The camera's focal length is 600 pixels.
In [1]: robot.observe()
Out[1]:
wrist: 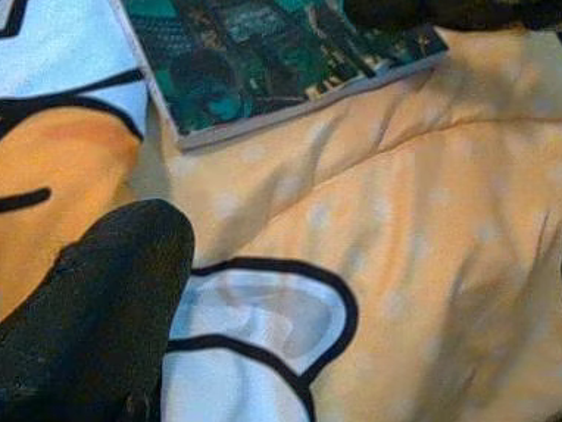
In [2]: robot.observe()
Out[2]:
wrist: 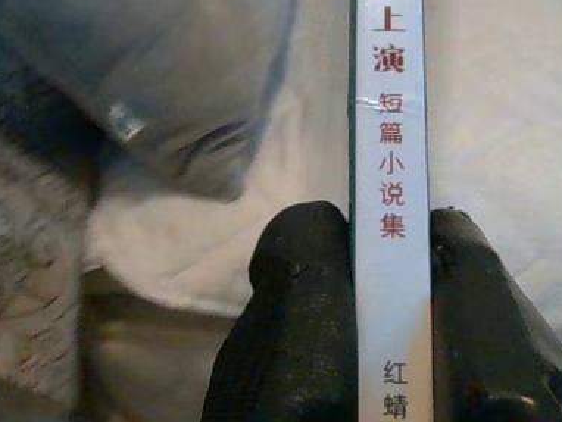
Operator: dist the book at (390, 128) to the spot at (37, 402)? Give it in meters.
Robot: 0.319 m
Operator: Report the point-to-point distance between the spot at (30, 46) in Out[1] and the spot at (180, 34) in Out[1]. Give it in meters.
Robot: 0.063 m
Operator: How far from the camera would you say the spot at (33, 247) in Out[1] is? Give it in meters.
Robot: 0.218 m
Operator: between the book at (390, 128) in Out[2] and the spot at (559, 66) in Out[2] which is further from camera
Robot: The spot at (559, 66) in Out[2]
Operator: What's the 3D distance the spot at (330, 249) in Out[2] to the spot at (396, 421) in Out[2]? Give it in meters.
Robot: 0.023 m
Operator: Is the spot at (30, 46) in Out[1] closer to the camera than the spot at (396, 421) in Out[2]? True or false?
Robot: False
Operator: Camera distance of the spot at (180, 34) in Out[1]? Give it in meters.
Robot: 0.277 m
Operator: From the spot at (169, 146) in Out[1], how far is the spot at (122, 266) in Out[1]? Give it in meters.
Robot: 0.185 m
